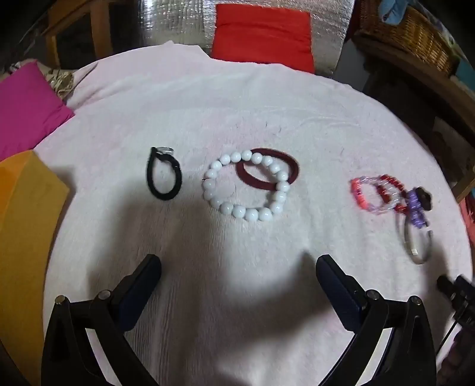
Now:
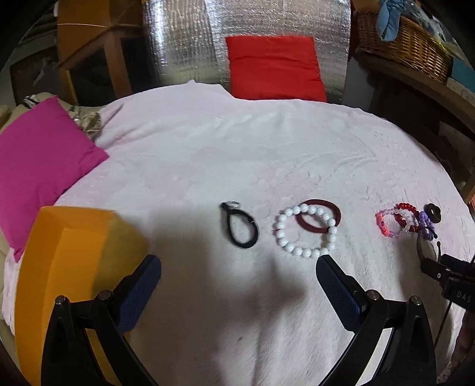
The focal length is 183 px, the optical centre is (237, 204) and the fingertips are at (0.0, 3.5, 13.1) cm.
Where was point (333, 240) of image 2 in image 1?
[281, 199]
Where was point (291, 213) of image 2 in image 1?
[228, 160]
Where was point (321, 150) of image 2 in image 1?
[291, 105]
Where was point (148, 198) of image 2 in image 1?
[87, 148]
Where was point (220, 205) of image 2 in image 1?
[151, 152]
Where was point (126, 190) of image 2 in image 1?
[72, 143]
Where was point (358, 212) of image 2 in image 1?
[326, 173]
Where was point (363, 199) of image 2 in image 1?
[335, 160]
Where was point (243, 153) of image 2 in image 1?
[196, 101]
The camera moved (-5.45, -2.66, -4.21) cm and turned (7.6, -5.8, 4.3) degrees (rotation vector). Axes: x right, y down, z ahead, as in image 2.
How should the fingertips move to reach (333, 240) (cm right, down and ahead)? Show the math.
Same point in image 1: (281, 199)
Lens distortion: too large to triangulate
Depth by eye: about 17.4 cm
Right of the camera: about 10.4 cm
Down from the camera: about 3.9 cm
Offset = (right, down, depth) - fingertips = (10.4, 3.9, 17.4) - (0.0, 3.5, 13.1) = (10.4, 0.4, 4.3) cm
Would closing now pinch that exact spot? no
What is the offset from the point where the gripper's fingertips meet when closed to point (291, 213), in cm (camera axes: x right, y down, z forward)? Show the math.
Same point in image 1: (228, 160)
Lens distortion: small
With the camera's turn undone = (228, 160) rotated by (-7.6, 5.8, -4.3) degrees = (244, 185)
Shift in x = 244 - 291 = -47 px
Pixels from centre = 244 - 237 = 7 px
Depth = (focal length * move right - pixels from centre * move ahead) / shift = (183 * (-5.45) - 7 * (-4.21)) / (-47) = (-997.35 - (-29.47)) / (-47) = -967.88 / (-47) = 20.6 cm
Right of the camera: about 6.3 cm
Down from the camera: about 1.1 cm
Offset = (right, down, depth) - fingertips = (6.3, 1.1, 20.6) - (0.0, 3.5, 13.1) = (6.3, -2.4, 7.5) cm
Would closing now pinch that exact spot? no
